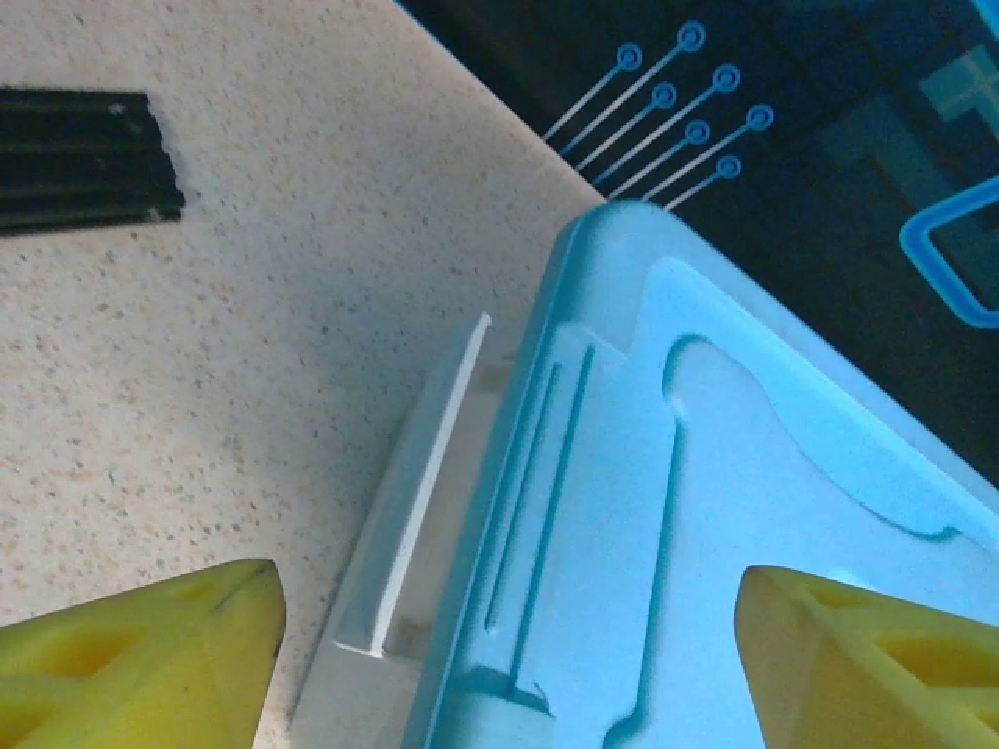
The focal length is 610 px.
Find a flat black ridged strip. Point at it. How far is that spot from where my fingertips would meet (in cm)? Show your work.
Where the fingertips would meet: pixel (507, 596), depth ≈ 9.3 cm
Flat black ridged strip: pixel (78, 156), depth ≈ 26.9 cm
Forward = object depth − fingertip depth = 26.9 − 9.3 = 17.6 cm
Right of the fingertips ≈ -18.9 cm
Down from the fingertips ≈ -13.1 cm
Total distance = √(forward² + right² + down²) = √(17.6² + (-18.9)² + (-13.1)²) = 29.0 cm
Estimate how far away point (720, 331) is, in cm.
21.8
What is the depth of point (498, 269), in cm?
40.9
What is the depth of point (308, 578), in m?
0.287
